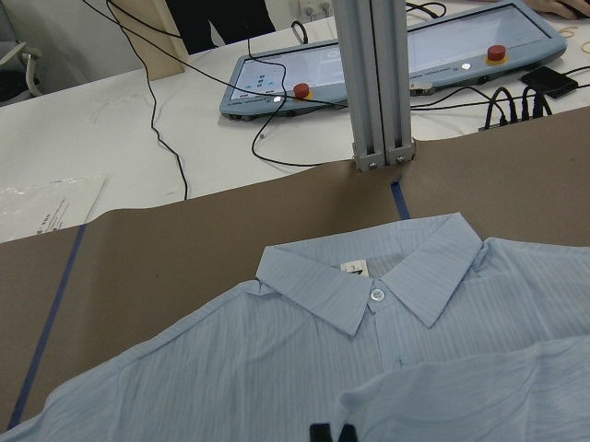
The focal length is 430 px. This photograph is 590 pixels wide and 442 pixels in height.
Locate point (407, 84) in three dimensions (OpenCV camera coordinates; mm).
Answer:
(111, -135, 425)

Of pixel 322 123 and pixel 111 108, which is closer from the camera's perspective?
pixel 322 123

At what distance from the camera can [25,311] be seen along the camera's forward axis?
0.48 metres

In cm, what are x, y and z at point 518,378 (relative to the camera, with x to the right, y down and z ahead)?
(16.6, 11.8, 31.7)

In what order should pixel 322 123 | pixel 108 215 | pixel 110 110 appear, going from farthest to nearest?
pixel 110 110, pixel 322 123, pixel 108 215

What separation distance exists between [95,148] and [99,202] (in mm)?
192

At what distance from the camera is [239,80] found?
0.89 meters

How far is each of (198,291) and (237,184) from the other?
303 mm

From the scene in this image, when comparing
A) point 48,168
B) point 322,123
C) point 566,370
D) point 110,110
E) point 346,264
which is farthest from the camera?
point 110,110

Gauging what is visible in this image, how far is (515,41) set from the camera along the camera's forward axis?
75.0 cm

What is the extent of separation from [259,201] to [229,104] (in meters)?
0.39

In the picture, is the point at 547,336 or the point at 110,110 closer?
the point at 547,336

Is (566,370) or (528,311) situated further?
(528,311)

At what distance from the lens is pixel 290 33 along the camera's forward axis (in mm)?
1041

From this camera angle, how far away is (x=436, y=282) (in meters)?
0.39

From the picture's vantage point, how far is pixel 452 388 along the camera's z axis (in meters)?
0.32

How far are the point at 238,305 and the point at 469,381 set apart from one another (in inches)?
8.48

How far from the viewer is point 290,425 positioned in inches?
12.98

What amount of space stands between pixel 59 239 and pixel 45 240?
2.2cm

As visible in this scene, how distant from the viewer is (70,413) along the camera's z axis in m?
0.38

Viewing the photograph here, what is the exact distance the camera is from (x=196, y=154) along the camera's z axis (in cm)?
80.0

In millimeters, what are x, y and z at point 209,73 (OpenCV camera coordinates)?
(-206, -350, 1016)

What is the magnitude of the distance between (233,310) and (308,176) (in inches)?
7.61
